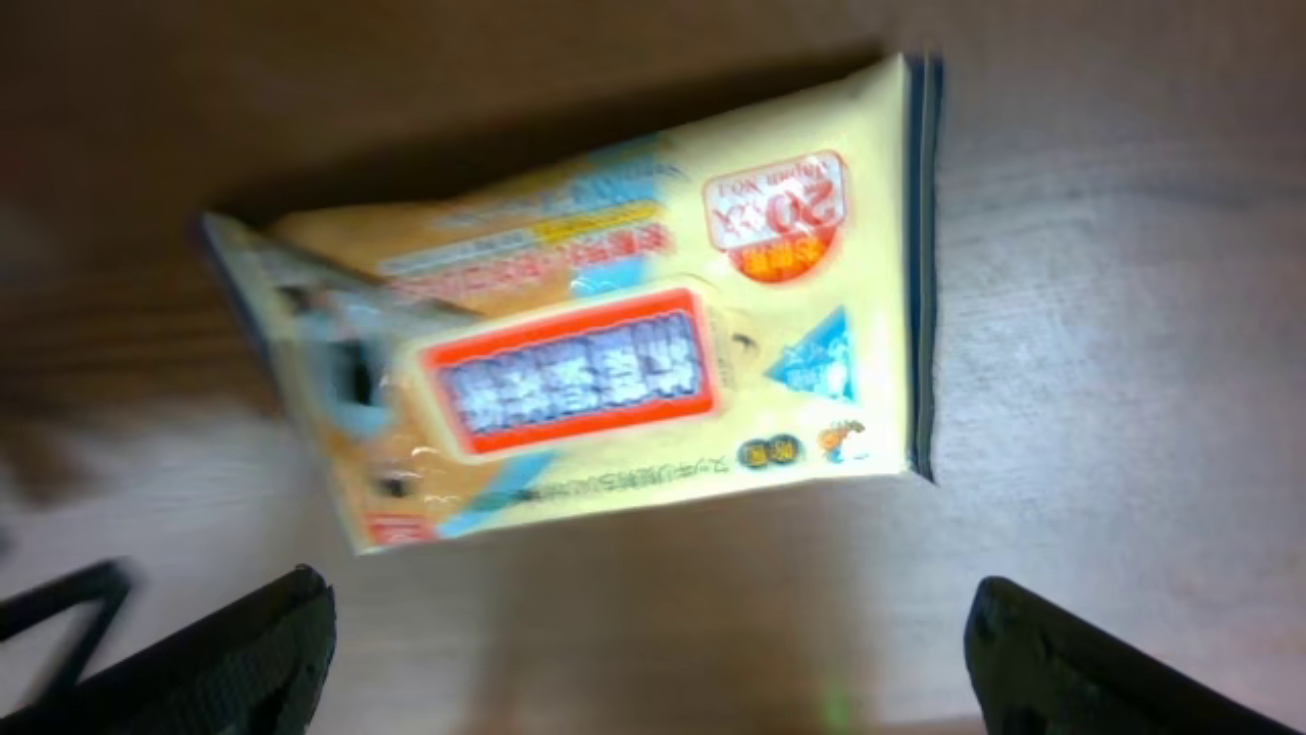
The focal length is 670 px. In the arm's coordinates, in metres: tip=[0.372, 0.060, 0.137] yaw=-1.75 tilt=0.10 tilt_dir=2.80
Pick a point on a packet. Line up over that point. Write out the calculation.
Packet: pixel (615, 335)
Going straight down, the gripper lands at: (655, 296)
Error right in the image ≈ -0.012 m
Error up in the image ≈ -0.013 m
Image right, in the arm's axes = (cos(yaw), sin(yaw)) = (cos(-1.75), sin(-1.75)) = (-0.178, -0.984)
Image up, in the arm's axes = (-sin(yaw), cos(yaw)) = (0.984, -0.178)
Move = error right * image right + error up * image up = -0.012 * (-0.178, -0.984) + (-0.013) * (0.984, -0.178) = (-0.011, 0.014) m
New position = tip + move = (0.372, 0.060) + (-0.011, 0.014) = (0.361, 0.074) m
Length of the move = sqrt((-0.011)^2 + 0.014^2) = 0.018 m
Already lined up (within 0.02 m)? 0.018 < 0.02, so yes
